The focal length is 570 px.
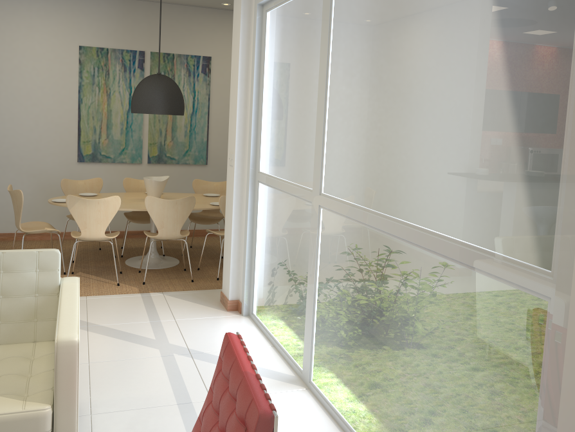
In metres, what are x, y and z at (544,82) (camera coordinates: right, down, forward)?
(0.84, -0.44, 1.86)

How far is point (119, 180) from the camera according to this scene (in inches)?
300

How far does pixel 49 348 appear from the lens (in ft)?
10.0

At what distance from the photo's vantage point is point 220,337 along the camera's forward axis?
4533 millimetres

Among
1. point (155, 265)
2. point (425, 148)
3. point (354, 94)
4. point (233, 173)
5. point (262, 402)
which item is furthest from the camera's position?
point (155, 265)

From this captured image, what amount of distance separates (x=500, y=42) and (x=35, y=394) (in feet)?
8.08

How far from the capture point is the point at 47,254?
3.19 meters

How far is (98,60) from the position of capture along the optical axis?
723 cm

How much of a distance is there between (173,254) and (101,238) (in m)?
1.52

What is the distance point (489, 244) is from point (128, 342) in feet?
9.98

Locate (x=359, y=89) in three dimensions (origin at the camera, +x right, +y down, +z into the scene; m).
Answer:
(0.39, -0.69, 3.06)

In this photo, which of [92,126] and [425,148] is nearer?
[425,148]

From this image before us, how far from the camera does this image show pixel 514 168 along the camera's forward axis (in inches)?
78.8

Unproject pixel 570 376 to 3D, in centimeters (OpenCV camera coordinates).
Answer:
(83, 47, 173)

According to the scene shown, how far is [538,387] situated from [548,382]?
0.14m

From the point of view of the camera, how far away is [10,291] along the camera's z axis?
122 inches

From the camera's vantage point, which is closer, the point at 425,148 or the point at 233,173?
the point at 425,148

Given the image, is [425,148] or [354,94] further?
[354,94]

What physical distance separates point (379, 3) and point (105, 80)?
5.35m

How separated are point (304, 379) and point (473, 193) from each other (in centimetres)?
209

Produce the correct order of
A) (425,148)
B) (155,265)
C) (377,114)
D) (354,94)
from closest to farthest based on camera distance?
1. (425,148)
2. (377,114)
3. (354,94)
4. (155,265)

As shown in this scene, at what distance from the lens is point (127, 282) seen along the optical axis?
19.0ft

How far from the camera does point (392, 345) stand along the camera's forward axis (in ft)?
9.21
